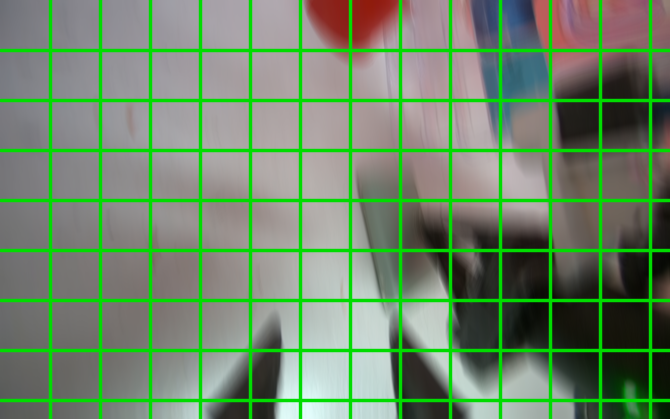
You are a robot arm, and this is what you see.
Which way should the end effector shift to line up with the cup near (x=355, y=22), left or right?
right
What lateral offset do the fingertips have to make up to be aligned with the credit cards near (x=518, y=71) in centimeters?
right 19.0 cm
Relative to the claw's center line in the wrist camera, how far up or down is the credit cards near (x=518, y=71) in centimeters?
up 9.5 cm
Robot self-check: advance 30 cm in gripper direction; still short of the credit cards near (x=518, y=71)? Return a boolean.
false
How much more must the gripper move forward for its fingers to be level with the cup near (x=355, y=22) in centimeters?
around 18.8 cm
